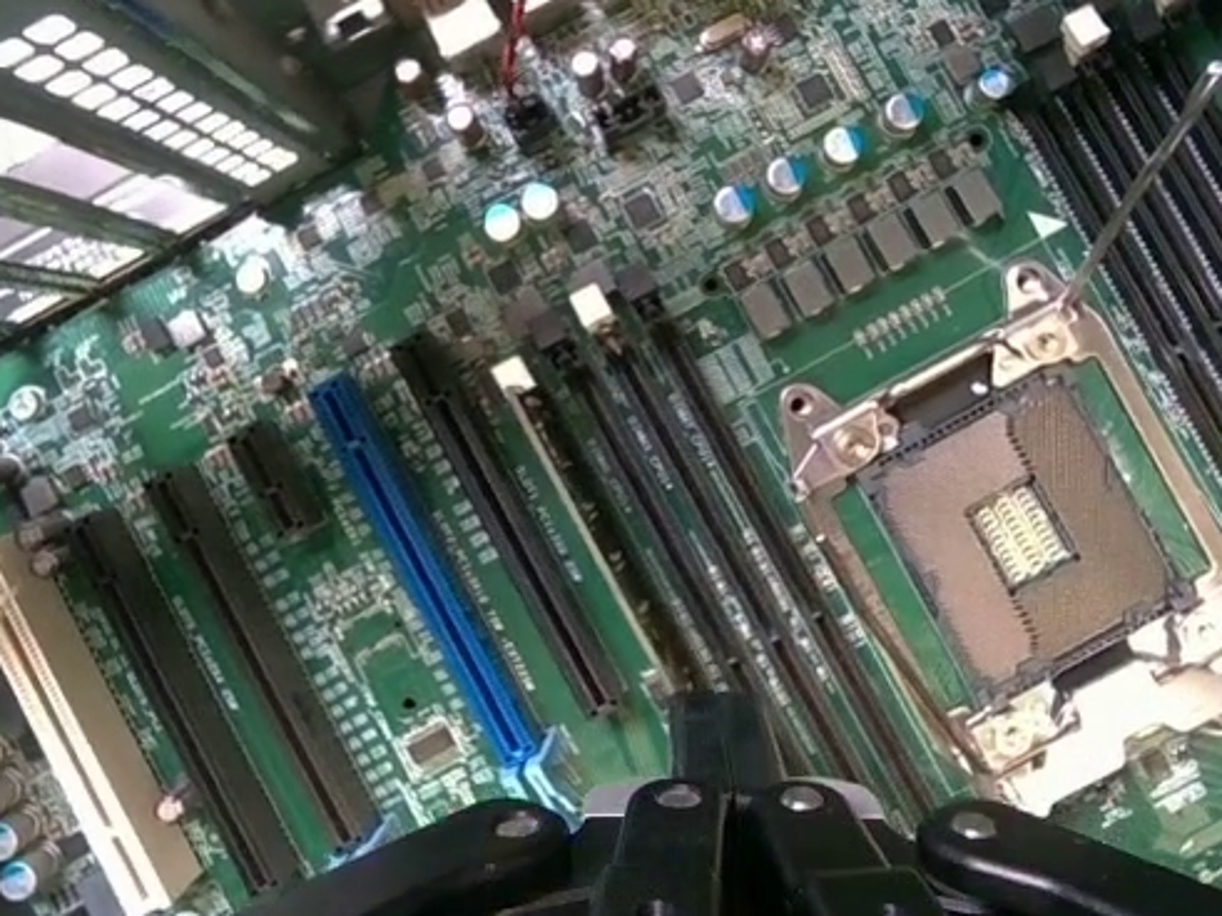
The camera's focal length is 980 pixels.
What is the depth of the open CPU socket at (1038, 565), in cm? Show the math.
True size ≈ 8.9 cm
Endpoints: (932, 367), (1138, 750)
Size in the image = √((1138 - 932)² + (750 - 367)²) = 435 px
Depth = focal length × true size / size in the image = 980 × 8.9 / 435 = 20.1 cm
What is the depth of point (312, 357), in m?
0.218
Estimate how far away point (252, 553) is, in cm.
21.7
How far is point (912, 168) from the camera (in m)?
0.215
